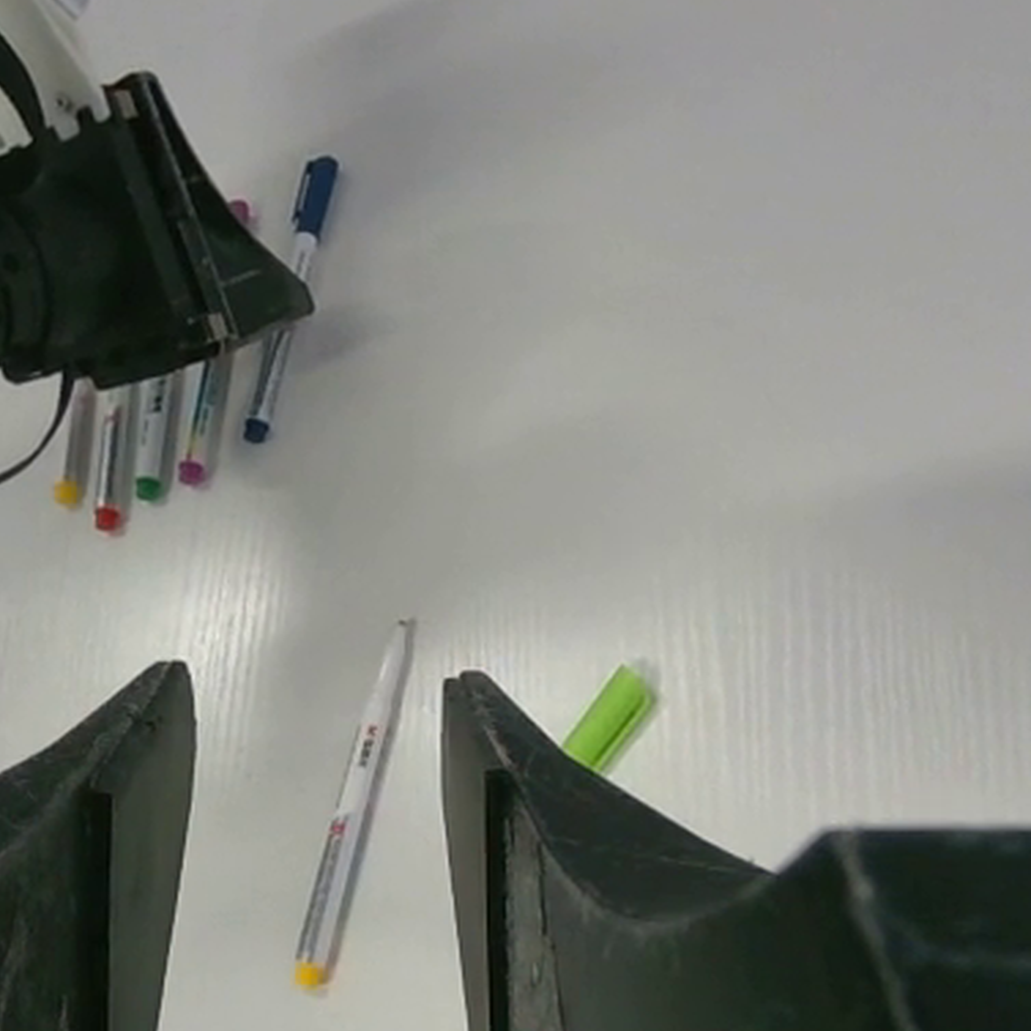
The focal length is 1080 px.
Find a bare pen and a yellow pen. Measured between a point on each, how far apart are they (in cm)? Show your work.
Bare pen: at (359, 802), depth ≈ 37.5 cm
Yellow pen: at (67, 477), depth ≈ 48.5 cm
Offset in the image plane ≈ 18.0 cm
Depth offset = 48.5 - 37.5 = 11.0 cm
Distance = √(offset in the image plane² + depth offset²) = √(18.0² + 11.0²) = 21.1 cm
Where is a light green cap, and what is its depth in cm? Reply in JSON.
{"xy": [611, 717], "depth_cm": 34.7}
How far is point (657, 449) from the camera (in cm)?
38.1
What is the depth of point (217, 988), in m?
0.378
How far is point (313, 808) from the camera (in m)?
0.387
